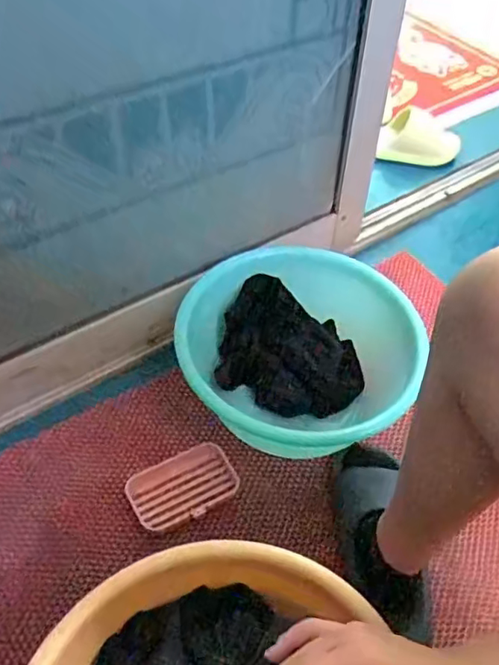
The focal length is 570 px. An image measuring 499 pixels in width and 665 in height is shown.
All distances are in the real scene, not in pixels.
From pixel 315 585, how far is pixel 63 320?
1.458ft

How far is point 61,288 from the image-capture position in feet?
2.349

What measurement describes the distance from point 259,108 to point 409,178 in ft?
1.611

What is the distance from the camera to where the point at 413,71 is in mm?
1311

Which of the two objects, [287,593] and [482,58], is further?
[482,58]

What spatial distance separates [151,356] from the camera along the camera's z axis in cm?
81.8

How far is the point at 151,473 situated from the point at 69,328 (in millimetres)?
211

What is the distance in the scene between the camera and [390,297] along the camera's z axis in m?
0.816

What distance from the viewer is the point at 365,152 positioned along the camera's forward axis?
3.575 ft

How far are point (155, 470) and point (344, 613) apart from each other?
1.042 feet

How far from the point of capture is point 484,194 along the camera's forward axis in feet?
3.567

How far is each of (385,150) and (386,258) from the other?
239 millimetres

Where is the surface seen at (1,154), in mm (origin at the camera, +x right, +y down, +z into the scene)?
(-231, -163, 585)

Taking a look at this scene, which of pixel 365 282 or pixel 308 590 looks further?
pixel 365 282

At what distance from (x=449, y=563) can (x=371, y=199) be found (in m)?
0.774

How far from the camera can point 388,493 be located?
682 millimetres

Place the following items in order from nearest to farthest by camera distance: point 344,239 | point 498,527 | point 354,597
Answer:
1. point 498,527
2. point 354,597
3. point 344,239

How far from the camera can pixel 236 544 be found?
0.557 m

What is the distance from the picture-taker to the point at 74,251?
70.1cm

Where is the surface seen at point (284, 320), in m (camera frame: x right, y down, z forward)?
(0.055, -0.015, 0.855)

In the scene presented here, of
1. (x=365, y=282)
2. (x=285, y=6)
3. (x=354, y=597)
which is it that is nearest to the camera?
(x=354, y=597)

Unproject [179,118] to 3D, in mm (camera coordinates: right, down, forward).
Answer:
(-79, -246, 717)
